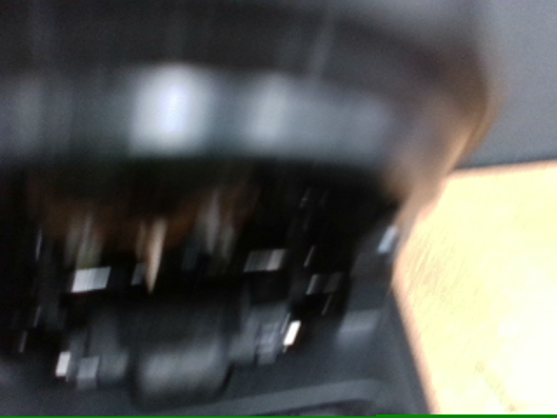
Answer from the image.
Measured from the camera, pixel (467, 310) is 454 mm away.
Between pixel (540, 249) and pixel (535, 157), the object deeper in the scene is pixel (535, 157).
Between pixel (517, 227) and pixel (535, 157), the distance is 108 mm.
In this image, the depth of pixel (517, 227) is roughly 514 mm.
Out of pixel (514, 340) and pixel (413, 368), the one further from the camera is pixel (514, 340).
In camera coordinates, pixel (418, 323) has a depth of 445 mm.
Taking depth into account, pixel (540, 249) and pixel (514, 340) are 103 mm apart.
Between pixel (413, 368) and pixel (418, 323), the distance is 327 mm.
